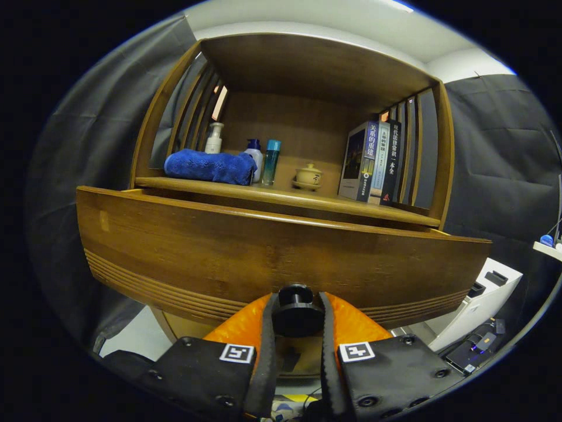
**Question:** How far does the camera sit from the countertop at <294, 196>?
**Answer:** 27.0 centimeters

**Question:** Could you work out the distance between the countertop at <294, 196> and the surface at <299, 240>?
**Answer:** 14.5 centimeters

**Question:** Tell me the distance between the surface at <243, 258> and the surface at <391, 105>.
**Answer:** 68.3 centimeters

**Question:** Which sits in front relative to the camera, the surface at <339, 233> or the surface at <391, 105>?
**Answer:** the surface at <339, 233>

**Question:** For this image, determine the depth of the surface at <243, 258>.
**Answer:** 13.7 centimeters

**Question:** Depth estimate for the surface at <184, 158>, please.
**Answer:** 32.5 centimeters

**Question:** Report the depth value at the surface at <409, 303>.
**Answer:** 14.6 centimeters

